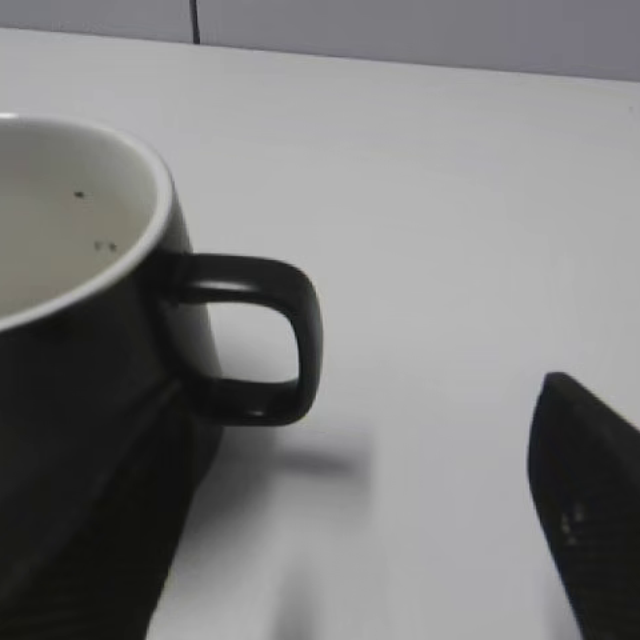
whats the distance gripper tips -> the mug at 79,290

6 cm

